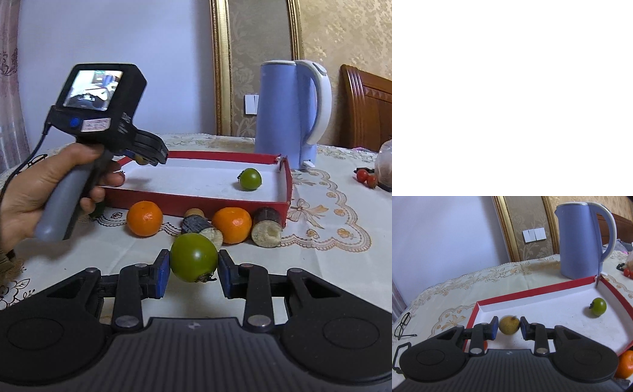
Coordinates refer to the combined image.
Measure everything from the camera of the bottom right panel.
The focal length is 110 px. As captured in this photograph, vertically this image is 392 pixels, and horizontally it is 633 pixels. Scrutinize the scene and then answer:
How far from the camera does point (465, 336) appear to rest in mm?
92

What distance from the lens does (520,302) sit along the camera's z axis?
256 mm

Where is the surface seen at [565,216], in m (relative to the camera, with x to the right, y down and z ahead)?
(0.152, -0.203, 0.226)

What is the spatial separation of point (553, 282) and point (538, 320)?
15.5 centimetres

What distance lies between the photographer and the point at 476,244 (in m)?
0.77

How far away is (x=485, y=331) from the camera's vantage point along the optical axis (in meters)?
0.10

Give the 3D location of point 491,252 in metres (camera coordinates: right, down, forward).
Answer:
(-0.137, -0.299, 0.824)

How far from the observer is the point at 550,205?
0.62m

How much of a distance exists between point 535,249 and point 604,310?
0.72 meters

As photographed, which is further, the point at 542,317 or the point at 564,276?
the point at 564,276

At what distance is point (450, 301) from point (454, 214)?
694mm

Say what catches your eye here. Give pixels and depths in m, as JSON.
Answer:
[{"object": "small green tomato", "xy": [598, 307], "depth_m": 0.156}, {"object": "blue kettle", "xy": [580, 245], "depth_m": 0.237}, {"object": "small yellow-brown fruit", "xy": [509, 326], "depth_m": 0.133}, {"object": "red tray", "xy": [527, 292], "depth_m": 0.249}]

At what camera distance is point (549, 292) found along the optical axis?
24.4 cm

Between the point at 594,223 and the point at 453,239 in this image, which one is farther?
the point at 453,239

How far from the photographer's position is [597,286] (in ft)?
0.73

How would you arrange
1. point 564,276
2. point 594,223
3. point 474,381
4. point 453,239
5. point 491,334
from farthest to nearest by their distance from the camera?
1. point 453,239
2. point 564,276
3. point 594,223
4. point 491,334
5. point 474,381

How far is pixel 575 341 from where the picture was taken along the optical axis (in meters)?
0.06

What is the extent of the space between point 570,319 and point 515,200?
2.618 ft
